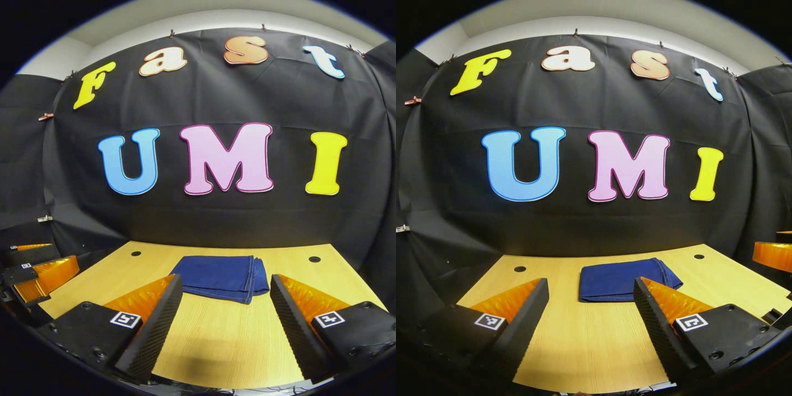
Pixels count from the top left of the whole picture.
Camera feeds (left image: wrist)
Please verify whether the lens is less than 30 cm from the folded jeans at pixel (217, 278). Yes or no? No
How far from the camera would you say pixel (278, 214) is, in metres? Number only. 0.667
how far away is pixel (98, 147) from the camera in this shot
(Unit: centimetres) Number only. 71.8
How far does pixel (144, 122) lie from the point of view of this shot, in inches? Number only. 26.0
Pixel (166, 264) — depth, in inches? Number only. 27.7
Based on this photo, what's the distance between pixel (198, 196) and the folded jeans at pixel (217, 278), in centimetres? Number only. 36.6
